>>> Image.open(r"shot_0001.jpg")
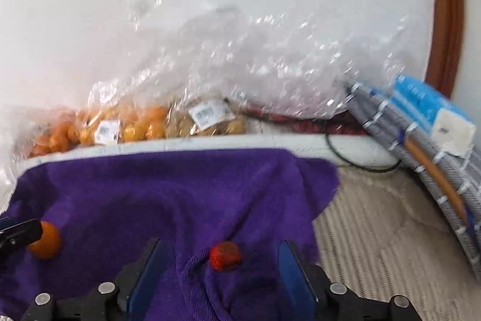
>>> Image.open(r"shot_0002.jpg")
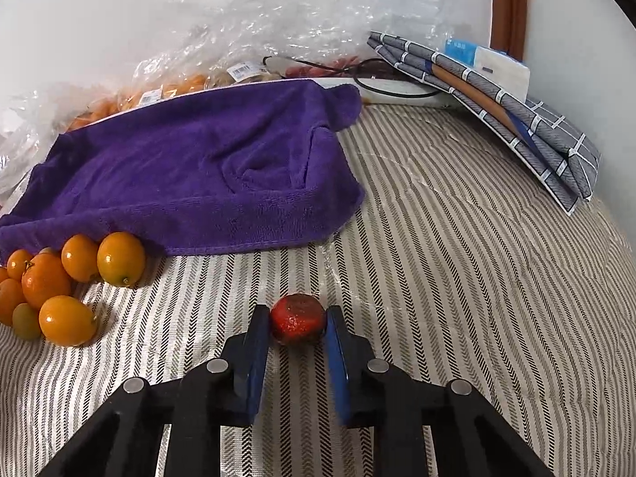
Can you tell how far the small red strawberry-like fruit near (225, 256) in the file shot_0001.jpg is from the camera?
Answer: It's roughly 164mm from the lens.
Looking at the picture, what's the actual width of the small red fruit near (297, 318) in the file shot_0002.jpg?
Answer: I'd say 23mm.
